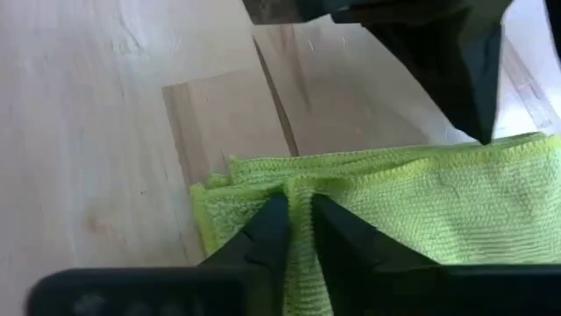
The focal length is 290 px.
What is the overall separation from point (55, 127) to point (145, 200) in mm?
44

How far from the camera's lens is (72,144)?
10.6cm

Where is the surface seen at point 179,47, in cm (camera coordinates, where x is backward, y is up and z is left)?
(-12.1, 4.7, 4.3)

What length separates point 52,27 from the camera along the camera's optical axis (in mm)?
115

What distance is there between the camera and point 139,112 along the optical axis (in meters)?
0.112

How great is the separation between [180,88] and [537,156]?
0.498 ft

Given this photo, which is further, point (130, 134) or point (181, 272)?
point (130, 134)

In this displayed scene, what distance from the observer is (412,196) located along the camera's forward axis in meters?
0.112

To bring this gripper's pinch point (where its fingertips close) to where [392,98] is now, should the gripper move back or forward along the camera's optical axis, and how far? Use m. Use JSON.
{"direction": "forward", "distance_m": 0.021}

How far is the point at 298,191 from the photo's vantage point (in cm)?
10.6

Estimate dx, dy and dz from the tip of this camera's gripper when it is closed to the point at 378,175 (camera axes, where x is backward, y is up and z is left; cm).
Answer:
(-0.1, 1.2, -2.7)

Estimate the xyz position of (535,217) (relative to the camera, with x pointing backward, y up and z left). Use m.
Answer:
(-0.113, -0.024, -0.102)

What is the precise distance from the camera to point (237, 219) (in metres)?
0.104

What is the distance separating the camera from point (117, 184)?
0.105m

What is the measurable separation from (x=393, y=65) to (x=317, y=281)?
0.102 m

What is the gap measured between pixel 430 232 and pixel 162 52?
0.130 m

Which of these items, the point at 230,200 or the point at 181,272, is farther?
the point at 230,200

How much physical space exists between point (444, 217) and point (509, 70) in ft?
0.298

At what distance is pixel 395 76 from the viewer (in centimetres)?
13.3

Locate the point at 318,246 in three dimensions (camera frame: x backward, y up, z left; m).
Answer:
(-0.097, -0.030, -0.013)

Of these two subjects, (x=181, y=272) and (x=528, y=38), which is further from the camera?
(x=528, y=38)

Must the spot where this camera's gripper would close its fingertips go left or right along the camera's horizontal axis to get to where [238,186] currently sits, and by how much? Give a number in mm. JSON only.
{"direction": "left", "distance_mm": 26}

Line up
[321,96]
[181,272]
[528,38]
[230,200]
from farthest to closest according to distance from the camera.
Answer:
[528,38] → [321,96] → [230,200] → [181,272]

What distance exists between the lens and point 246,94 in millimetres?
121

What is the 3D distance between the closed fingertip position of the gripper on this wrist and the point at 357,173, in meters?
0.023

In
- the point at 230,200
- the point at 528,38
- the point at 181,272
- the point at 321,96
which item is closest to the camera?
the point at 181,272

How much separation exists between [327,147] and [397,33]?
50 millimetres
